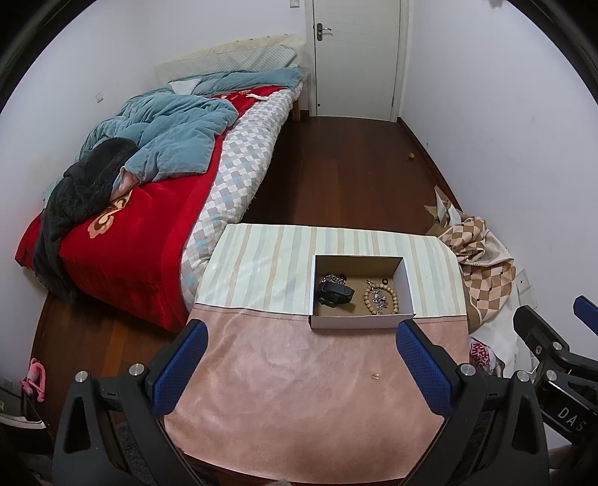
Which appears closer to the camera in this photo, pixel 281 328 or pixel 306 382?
pixel 306 382

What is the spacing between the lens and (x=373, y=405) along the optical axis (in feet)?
1.025

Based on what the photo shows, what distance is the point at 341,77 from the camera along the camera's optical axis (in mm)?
1696

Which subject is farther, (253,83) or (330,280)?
(253,83)

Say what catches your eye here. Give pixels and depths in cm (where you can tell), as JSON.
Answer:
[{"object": "white cardboard box", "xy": [361, 322], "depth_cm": 36.5}, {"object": "silver chain", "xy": [331, 279]}, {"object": "bed", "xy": [150, 187], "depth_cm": 62.5}, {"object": "wooden bead bracelet", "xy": [380, 299]}, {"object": "tiny gold earring", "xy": [375, 376], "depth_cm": 34.4}]

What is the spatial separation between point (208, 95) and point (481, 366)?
236.8 cm

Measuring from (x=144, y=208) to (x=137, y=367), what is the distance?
0.651 metres

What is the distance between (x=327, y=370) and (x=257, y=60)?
2.259m

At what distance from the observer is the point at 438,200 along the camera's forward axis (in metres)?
0.905

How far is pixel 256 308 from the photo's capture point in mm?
432

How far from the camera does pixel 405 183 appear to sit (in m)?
1.359

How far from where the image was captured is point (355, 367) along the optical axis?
358 millimetres

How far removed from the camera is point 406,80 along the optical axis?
155.9 centimetres

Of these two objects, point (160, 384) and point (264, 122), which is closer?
point (160, 384)

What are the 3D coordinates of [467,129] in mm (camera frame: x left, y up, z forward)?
(-947, 702, 900)

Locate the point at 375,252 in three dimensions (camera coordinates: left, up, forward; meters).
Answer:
(-0.168, 0.001, 0.500)

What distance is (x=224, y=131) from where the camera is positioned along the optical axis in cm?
80.8

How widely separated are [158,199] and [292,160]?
3.758 feet
